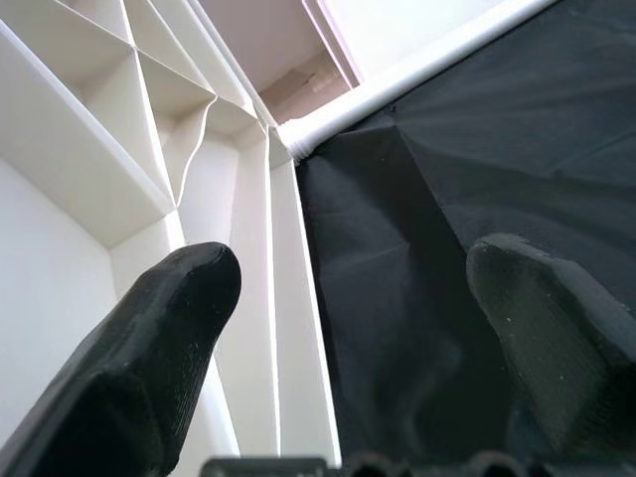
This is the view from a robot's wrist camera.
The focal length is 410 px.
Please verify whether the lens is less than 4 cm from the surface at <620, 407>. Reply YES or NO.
NO
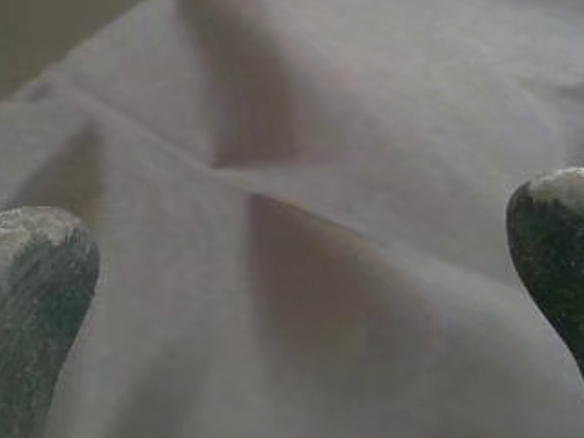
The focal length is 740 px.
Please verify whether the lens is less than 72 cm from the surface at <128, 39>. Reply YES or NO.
YES
